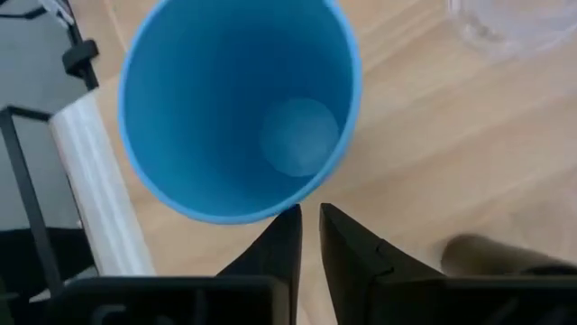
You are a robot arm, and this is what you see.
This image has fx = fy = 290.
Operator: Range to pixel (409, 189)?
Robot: 0.171 meters
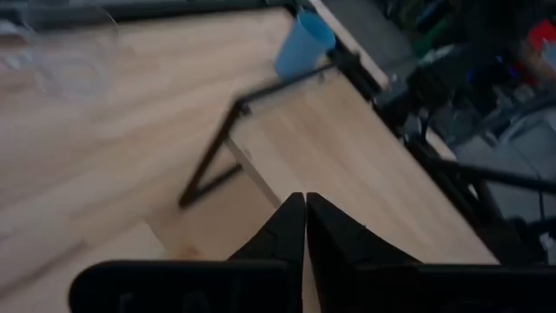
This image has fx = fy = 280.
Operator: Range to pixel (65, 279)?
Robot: 0.232 meters
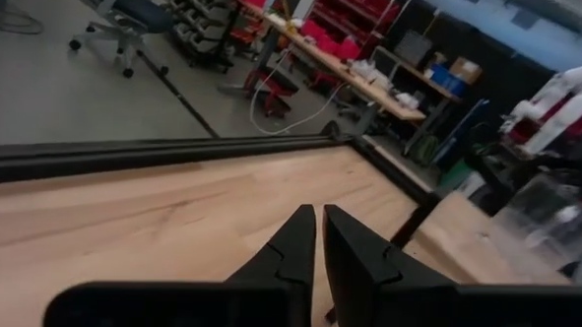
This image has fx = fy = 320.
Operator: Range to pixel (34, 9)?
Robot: 2.404 meters
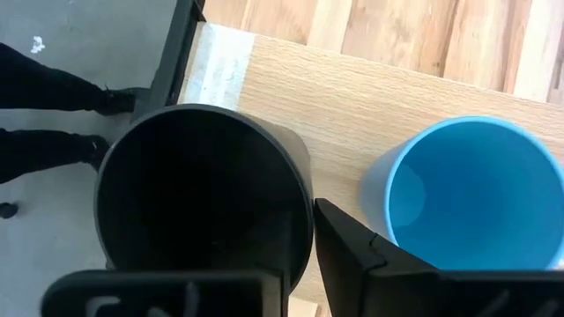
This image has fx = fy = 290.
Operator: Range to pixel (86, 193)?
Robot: 1.136 meters
